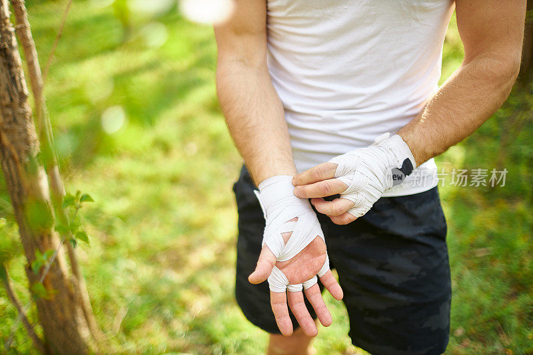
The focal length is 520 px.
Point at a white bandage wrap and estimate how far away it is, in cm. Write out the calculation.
Position in the image: (280, 224)
Endpoints: (278, 175), (297, 290)
Size in pixels = √((297 − 278)² + (290 − 175)²) = 117 px
Real size ≈ 16.9 cm
Depth = focal length × real size ÷ size in pixels = 520 × 16.9 ÷ 117 = 75.1 cm
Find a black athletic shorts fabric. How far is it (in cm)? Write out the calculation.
Position in the image: (369, 271)
Endpoints: (237, 241), (449, 291)
Size in pixels = √((449 − 237)² + (291 − 241)²) = 218 px
Real size ≈ 35.6 cm
Depth = focal length × real size ÷ size in pixels = 520 × 35.6 ÷ 218 = 84.9 cm
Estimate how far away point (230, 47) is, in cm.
86.4
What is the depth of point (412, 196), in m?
0.84
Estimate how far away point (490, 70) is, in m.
0.76
